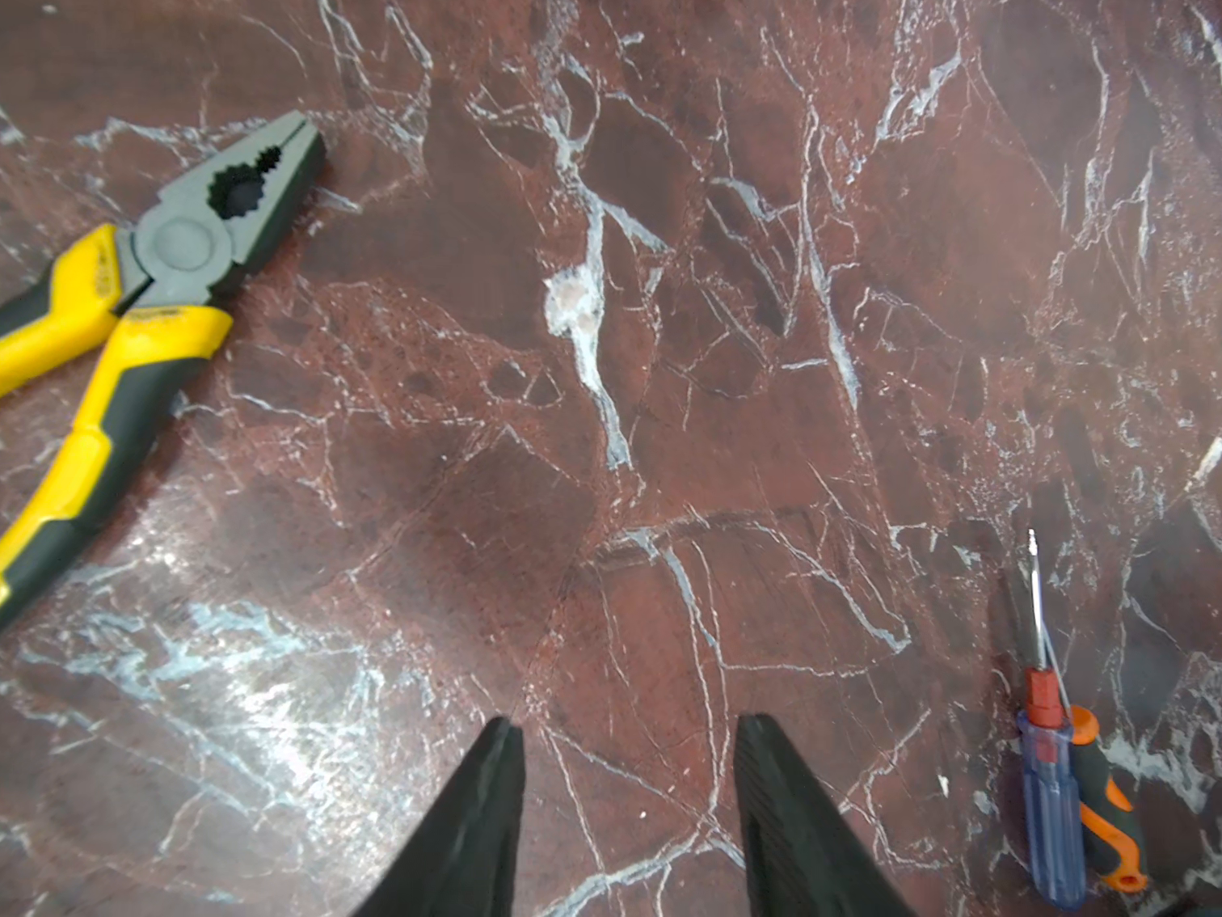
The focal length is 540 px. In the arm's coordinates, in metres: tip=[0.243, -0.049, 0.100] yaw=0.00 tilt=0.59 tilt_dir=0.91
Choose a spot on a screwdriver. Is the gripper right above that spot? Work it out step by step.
Screwdriver: at (1052, 804)
Spot straight below the gripper: (523, 591)
Error right in the image ≈ 0.229 m
Error up in the image ≈ -0.108 m
Image right, in the arm's axes = (cos(yaw), sin(yaw)) = (cos(0.00), sin(0.00)) = (1.000, 0.000)
Image up, in the arm's axes = (-sin(yaw), cos(yaw)) = (0.000, 1.000)
Move = error right × image right + error up × image up = 0.229 × (1.000, 0.000) + (-0.108) × (0.000, 1.000) = (0.229, -0.108) m
New position = tip + move = (0.243, -0.049) + (0.229, -0.108) = (0.472, -0.157) m
Length of the move = √(0.229² + (-0.108)²) = 0.253 m
Lined up (within 0.02 m)? 0.253 ≥ 0.02, so no
